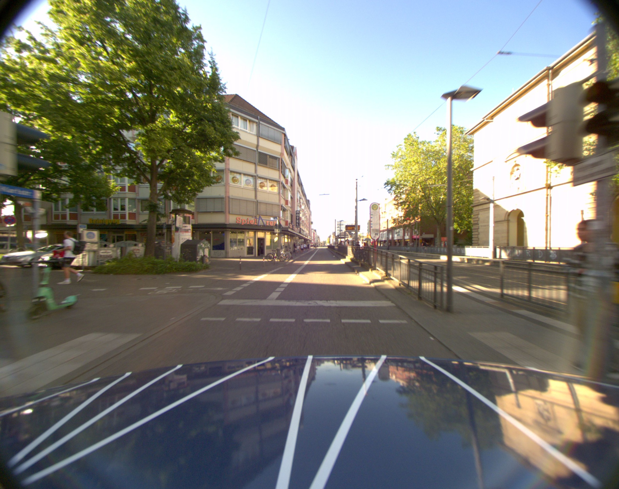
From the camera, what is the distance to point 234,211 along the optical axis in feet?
77.1

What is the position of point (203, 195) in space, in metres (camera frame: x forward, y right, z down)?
(23.31, -11.51, -5.47)

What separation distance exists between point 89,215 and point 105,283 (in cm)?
2226

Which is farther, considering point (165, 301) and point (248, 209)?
point (248, 209)

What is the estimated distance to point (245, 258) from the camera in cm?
2237

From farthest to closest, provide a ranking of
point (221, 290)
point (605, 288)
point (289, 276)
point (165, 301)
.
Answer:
point (289, 276)
point (221, 290)
point (165, 301)
point (605, 288)

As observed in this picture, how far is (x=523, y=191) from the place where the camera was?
20.0m

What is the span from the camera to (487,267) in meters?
13.5

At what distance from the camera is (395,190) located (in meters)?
39.6

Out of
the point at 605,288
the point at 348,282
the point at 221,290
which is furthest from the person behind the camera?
the point at 348,282

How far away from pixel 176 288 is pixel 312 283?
531 centimetres

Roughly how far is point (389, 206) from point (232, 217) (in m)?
61.4

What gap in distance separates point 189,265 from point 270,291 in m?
6.48

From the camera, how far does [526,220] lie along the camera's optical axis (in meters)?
20.0

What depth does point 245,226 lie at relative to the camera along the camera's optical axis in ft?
76.6

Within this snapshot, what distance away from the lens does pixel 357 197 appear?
1681 cm

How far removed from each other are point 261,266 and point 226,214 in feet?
33.1

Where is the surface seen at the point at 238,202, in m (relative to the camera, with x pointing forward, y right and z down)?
(23.78, -7.89, -4.84)

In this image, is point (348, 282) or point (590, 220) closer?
point (348, 282)

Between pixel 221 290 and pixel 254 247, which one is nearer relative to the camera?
pixel 221 290

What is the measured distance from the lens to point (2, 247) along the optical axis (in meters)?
15.6

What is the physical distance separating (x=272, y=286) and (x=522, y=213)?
98.9 feet

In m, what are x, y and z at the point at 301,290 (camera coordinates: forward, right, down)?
(7.64, -0.31, 1.53)
